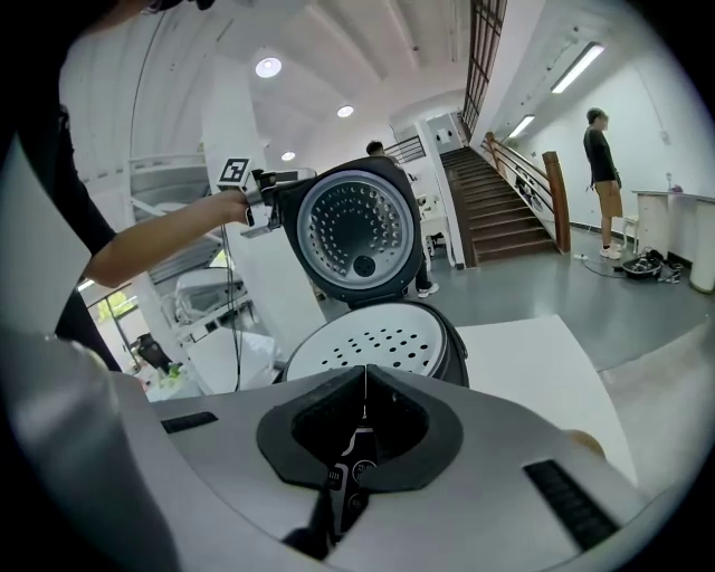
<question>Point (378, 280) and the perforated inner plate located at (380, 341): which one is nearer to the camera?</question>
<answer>The nearer one is the perforated inner plate located at (380, 341).</answer>
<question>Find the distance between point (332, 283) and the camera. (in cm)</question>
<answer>37.0cm, roughly.</answer>
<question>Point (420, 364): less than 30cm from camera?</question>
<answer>Yes.</answer>
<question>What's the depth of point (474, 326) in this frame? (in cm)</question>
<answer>The camera is 43.2cm from point (474, 326).</answer>
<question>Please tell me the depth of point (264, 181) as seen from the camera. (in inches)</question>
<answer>Its depth is about 10.1in.</answer>
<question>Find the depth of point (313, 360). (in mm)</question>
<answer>271mm.</answer>
